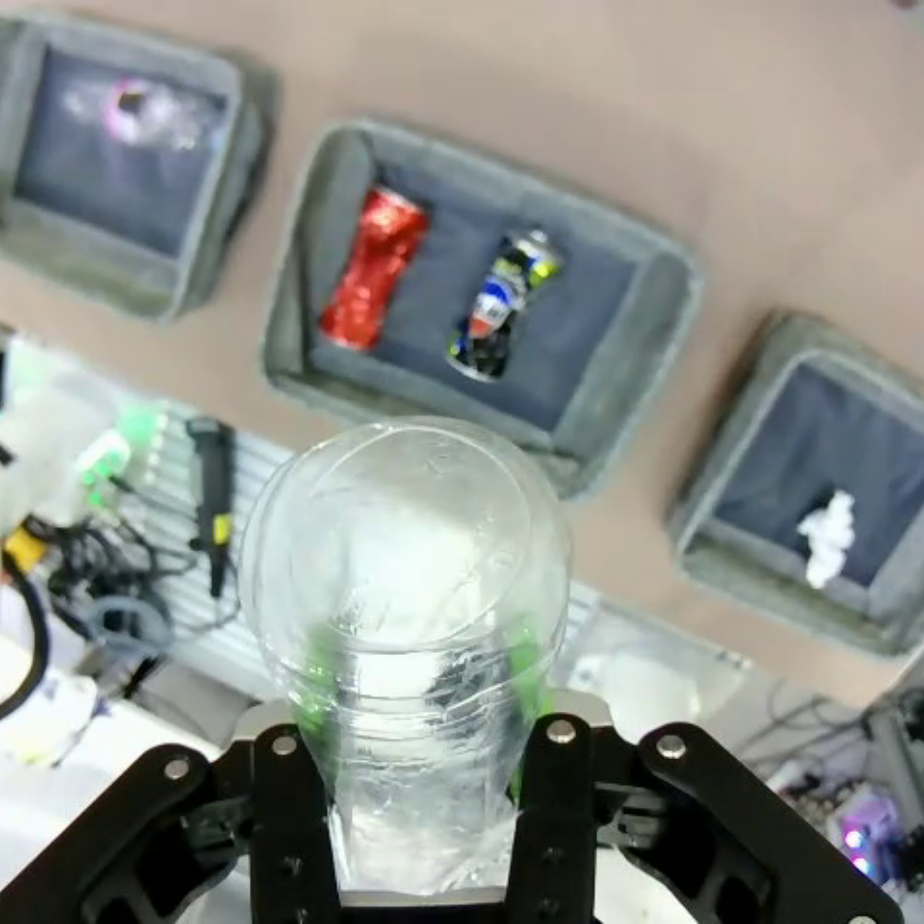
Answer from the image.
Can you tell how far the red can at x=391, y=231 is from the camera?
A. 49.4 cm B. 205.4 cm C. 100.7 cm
A.
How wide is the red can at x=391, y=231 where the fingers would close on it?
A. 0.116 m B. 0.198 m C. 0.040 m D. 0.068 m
C.
